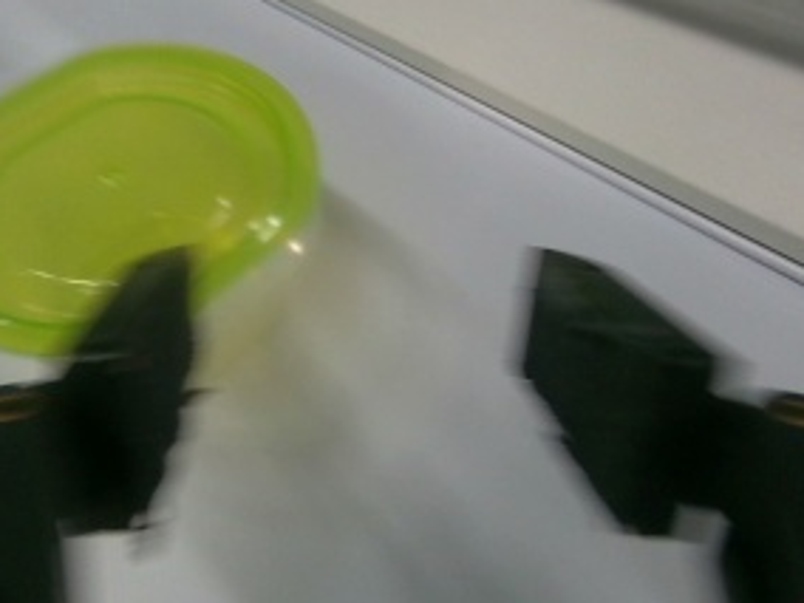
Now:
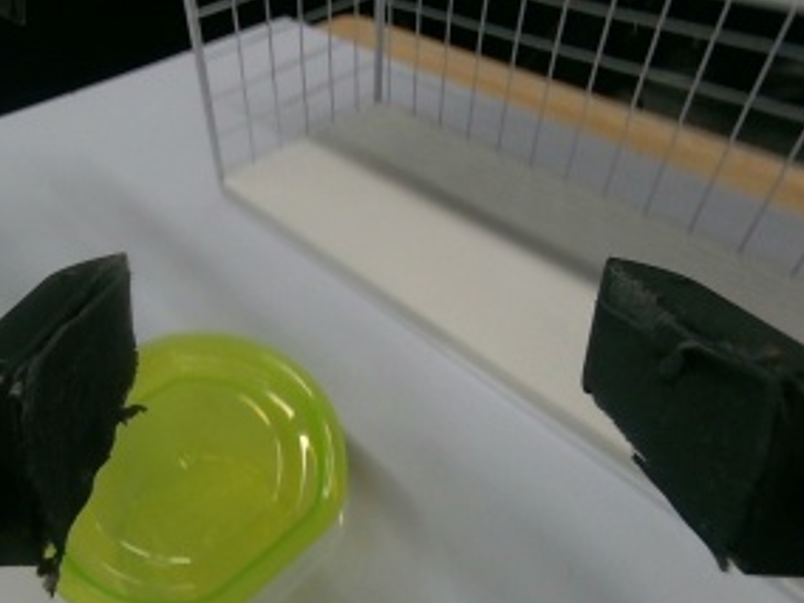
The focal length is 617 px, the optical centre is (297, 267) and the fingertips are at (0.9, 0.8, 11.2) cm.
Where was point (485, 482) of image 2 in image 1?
[506, 231]
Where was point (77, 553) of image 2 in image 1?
out of view
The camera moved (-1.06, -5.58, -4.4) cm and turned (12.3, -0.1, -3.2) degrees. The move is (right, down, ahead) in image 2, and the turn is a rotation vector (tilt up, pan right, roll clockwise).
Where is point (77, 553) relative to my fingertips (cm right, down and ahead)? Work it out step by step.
Same point in image 1: out of view, so can't triangulate
Estimated depth ~ 18.2 cm
Right of the camera = (x - centre x) * depth / focal length = (77 - 297) * 18.2 / 617 = -6.5 cm
Down from the camera = (y - centre y) * depth / focal length = (553 - 267) * 18.2 / 617 = 8.4 cm
From the fingertips = (right, down, depth) - fingertips = (-6.5, 8.4, 18.2) - (0.9, 0.8, 11.2) = (-7.4, 7.6, 7.0) cm
Is that point where the fingertips would close? no
